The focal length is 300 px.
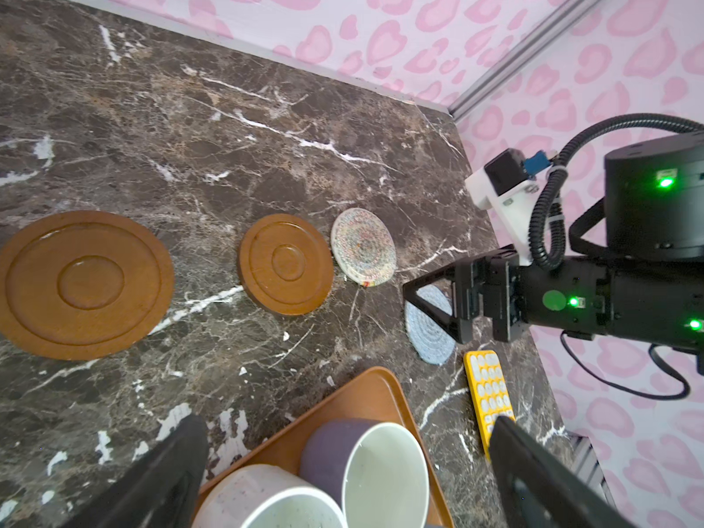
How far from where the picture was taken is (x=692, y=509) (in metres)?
0.52

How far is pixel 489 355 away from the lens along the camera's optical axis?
0.49m

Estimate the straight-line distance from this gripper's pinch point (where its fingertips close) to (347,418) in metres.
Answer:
0.22

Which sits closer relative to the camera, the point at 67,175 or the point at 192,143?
the point at 67,175

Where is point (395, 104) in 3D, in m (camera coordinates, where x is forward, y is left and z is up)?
(0.559, -0.080, 0.282)

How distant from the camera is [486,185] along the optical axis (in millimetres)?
261

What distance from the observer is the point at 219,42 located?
371 millimetres

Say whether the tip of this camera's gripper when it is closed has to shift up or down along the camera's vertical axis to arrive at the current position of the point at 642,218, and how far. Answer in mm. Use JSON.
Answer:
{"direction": "up", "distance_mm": 76}

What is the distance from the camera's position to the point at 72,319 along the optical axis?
21.1cm

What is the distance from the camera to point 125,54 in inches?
11.66

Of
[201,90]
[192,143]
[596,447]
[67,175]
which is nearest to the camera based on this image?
[67,175]

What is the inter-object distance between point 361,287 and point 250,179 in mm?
181

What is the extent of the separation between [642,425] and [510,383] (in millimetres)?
278

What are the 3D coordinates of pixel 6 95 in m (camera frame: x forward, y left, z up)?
(0.232, 0.279, 0.128)

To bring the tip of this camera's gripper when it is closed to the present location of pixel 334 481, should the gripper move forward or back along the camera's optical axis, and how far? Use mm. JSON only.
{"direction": "forward", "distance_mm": 124}

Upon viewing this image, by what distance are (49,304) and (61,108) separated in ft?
0.54

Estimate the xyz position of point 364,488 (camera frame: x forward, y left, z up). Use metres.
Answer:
(0.289, -0.012, -0.205)

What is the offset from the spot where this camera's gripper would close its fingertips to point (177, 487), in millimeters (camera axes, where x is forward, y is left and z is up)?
(-16, 44, -5)

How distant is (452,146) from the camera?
2.108 feet

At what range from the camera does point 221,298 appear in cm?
28.2

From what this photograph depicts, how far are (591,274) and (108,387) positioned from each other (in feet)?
1.20

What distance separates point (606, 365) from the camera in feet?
1.91

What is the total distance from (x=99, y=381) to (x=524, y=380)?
605 millimetres

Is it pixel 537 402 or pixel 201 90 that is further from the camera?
pixel 537 402

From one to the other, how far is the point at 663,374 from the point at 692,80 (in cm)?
44.5

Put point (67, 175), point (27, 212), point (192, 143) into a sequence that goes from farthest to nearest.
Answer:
point (192, 143) → point (67, 175) → point (27, 212)

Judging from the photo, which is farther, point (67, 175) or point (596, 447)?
point (596, 447)
